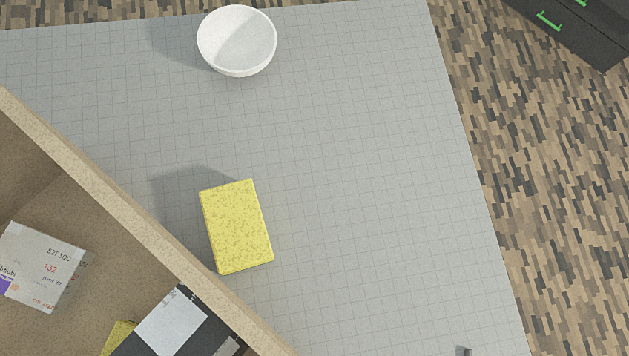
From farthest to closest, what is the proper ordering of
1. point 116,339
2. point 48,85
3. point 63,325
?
point 48,85 > point 63,325 > point 116,339

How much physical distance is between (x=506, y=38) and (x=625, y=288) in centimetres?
103.1

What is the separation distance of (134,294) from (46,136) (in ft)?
0.674

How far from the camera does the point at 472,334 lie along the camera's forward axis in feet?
1.591

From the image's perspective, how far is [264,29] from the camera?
21.79 inches

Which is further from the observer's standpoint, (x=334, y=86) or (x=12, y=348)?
(x=334, y=86)

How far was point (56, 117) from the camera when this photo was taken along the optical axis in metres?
0.518

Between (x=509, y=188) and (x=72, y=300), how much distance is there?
1.451 metres

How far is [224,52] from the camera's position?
0.561 metres

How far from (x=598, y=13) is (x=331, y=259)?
1614 mm

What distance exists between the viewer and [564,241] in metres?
1.491

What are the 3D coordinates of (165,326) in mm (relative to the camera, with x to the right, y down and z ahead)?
(-131, 130, 369)

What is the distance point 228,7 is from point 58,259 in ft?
1.168

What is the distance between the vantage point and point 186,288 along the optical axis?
0.387m

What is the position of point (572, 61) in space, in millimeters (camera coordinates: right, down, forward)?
(1058, -475, 1726)

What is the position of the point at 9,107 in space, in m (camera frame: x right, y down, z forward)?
(-0.246, -0.056, 0.340)

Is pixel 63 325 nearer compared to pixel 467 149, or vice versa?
pixel 63 325

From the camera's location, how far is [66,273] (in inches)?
17.18

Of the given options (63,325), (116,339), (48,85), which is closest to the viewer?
(116,339)

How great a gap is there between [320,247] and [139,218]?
231 millimetres

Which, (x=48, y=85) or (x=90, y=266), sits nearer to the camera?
(x=90, y=266)

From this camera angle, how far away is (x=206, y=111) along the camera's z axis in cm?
53.8

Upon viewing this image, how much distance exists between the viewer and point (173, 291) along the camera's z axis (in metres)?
0.387
